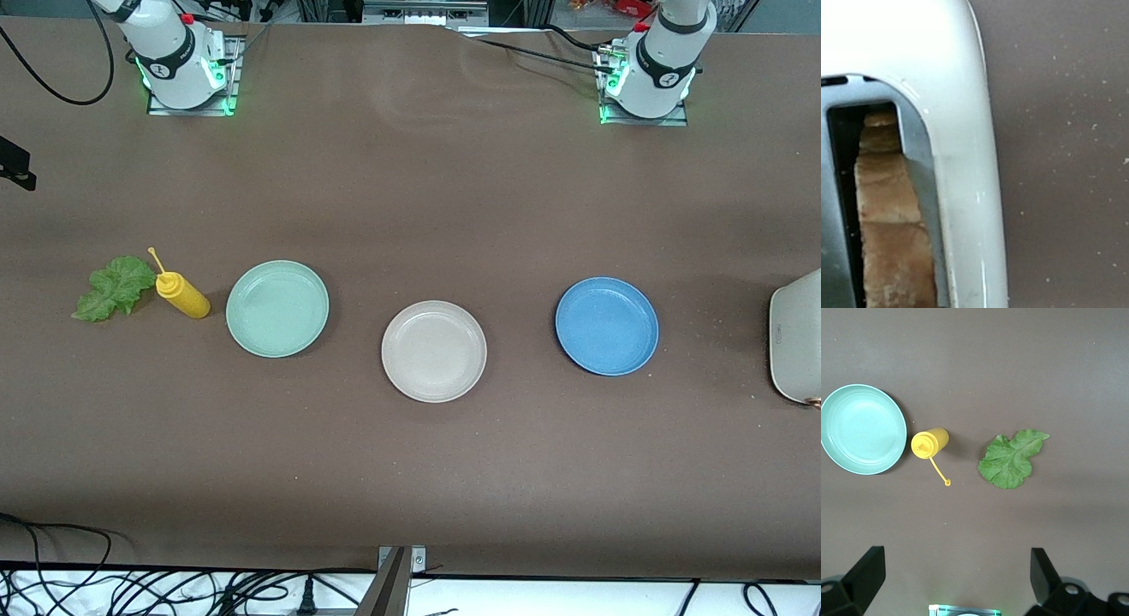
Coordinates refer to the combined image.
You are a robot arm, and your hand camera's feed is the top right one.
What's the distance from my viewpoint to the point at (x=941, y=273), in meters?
0.195
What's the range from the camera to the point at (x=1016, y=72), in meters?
0.339
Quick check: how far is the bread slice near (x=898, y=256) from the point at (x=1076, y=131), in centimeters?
23.7
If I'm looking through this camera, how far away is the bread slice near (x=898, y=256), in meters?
0.131
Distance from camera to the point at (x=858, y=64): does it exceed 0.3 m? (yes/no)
no
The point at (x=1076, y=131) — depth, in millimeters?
349
